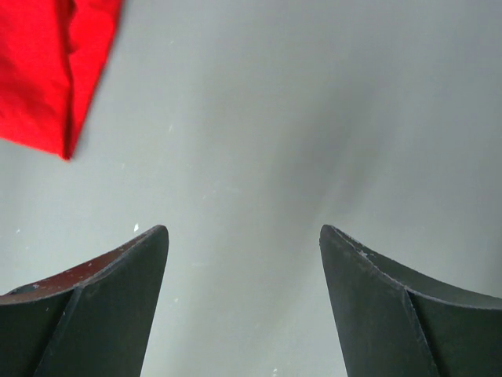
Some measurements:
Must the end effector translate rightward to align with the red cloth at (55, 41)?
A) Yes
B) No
B
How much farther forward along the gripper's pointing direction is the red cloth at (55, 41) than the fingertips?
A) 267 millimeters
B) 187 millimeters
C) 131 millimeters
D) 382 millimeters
B
